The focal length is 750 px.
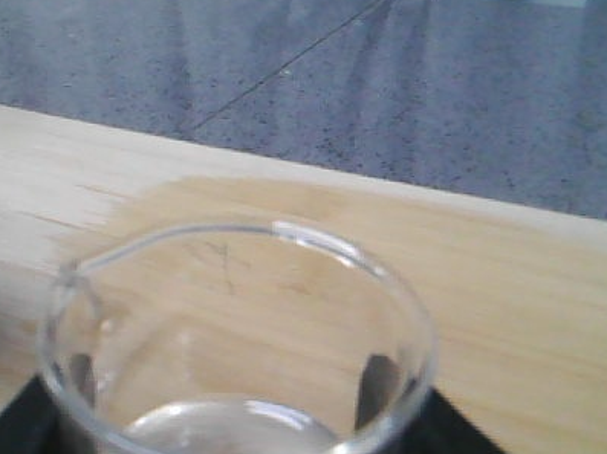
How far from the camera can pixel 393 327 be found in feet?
0.62

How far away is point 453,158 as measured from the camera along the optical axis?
31.8 centimetres

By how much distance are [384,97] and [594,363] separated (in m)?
0.22

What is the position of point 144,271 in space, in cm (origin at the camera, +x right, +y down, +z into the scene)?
(-2.5, 0.7, 11.7)

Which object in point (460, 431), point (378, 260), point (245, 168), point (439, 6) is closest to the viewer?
point (460, 431)

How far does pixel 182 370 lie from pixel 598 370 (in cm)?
9.9

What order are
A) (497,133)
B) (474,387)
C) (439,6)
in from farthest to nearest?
1. (439,6)
2. (497,133)
3. (474,387)

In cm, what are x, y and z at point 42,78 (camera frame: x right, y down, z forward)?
(-14.4, -8.2, 40.2)

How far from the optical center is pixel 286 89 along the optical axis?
391mm

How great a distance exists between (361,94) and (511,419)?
0.809 ft

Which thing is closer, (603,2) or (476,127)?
(476,127)

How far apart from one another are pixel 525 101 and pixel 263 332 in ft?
0.92

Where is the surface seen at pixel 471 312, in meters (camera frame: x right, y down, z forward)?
(0.042, 0.022, 0.195)

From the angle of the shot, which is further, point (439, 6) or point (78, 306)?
point (439, 6)

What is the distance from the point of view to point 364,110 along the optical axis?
36.5 centimetres

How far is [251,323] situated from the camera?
0.13 metres

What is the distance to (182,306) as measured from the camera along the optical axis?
125mm

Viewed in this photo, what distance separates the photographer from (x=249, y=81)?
1.310 ft

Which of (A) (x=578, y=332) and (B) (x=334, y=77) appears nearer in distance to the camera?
(A) (x=578, y=332)

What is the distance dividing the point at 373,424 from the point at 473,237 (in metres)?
0.14

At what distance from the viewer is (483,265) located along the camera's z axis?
21.4 centimetres

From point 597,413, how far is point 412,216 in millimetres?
88

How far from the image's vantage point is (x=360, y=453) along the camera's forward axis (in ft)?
0.29
